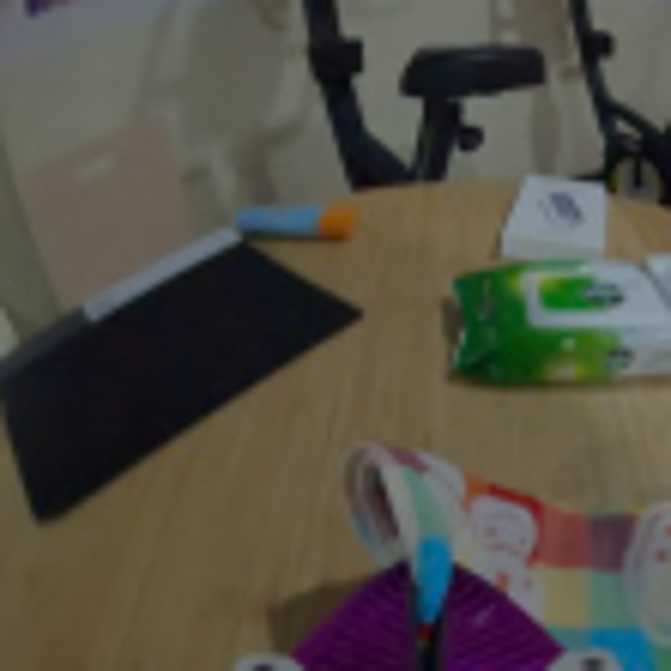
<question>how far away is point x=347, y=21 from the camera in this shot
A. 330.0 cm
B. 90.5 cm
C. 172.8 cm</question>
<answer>C.</answer>
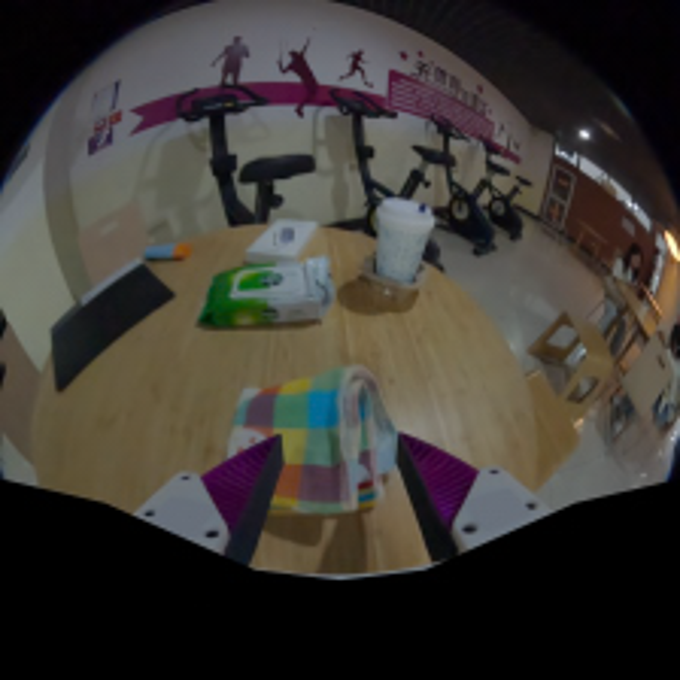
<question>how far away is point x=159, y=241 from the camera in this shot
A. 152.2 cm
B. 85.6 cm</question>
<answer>A.</answer>
